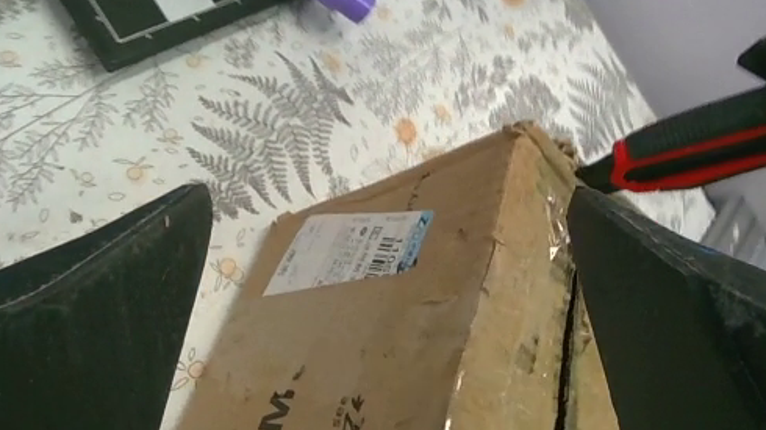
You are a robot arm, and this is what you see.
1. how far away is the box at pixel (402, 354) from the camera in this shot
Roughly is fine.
211 mm
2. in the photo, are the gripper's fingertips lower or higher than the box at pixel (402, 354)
higher
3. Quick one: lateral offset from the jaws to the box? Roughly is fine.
right: 4 mm
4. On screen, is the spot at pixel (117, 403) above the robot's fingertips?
no
